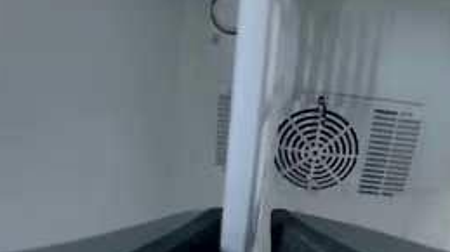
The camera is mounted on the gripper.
Query: How wide is the round fan vent seen at (319, 148), for grasping purposes?
A: 14.3 cm
B: 8.1 cm
Result: B
Query: Tell me the distance from the viewpoint to the round fan vent seen at (319, 148).
A: 48.1 cm
B: 24.0 cm
Result: B
